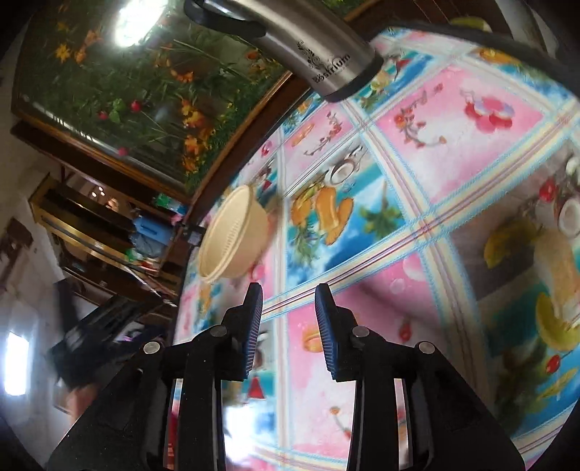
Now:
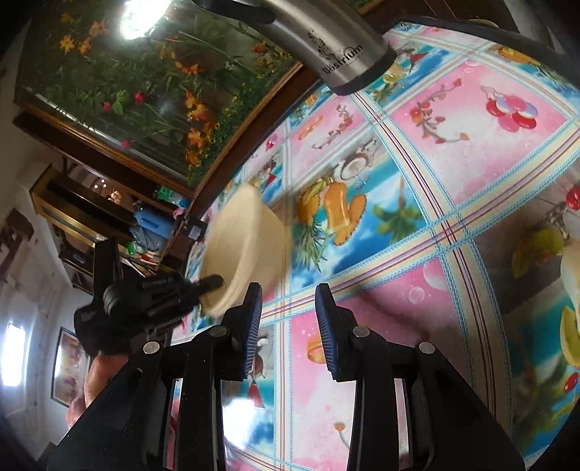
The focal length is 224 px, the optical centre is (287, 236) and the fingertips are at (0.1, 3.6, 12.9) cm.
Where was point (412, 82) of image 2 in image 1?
[397, 88]
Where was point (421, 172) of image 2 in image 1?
[402, 175]
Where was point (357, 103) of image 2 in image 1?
[346, 111]
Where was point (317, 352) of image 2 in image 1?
[312, 342]
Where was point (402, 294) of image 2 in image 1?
[384, 286]
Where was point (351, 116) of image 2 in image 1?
[340, 123]
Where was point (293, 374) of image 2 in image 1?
[290, 365]
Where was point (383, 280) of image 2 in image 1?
[368, 274]
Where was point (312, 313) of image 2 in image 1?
[307, 307]
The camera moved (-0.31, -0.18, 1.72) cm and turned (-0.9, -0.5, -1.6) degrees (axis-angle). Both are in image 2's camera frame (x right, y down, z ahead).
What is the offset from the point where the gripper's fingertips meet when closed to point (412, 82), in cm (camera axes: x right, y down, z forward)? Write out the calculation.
Match in image 1: (397, 88)
Lens distortion: too large to triangulate
Depth ≈ 16.5 cm
Right of the camera ≈ 13.2 cm
Down from the camera ≈ -16.3 cm
From the fingertips = (right, down, depth) − fingertips = (13.2, -16.3, 16.5) − (0.1, 3.6, 12.9) = (13.1, -19.9, 3.6) cm
Would closing now pinch that exact spot? no
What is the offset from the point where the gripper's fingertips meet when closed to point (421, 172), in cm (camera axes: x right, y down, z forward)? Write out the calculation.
Match in image 1: (402, 175)
Lens distortion: too large to triangulate
Depth ≈ 13.0 cm
Right of the camera ≈ 9.3 cm
Down from the camera ≈ -4.5 cm
From the fingertips = (right, down, depth) − fingertips = (9.3, -4.5, 13.0) − (0.1, 3.6, 12.9) = (9.2, -8.1, 0.1) cm
Would closing now pinch that exact spot? no
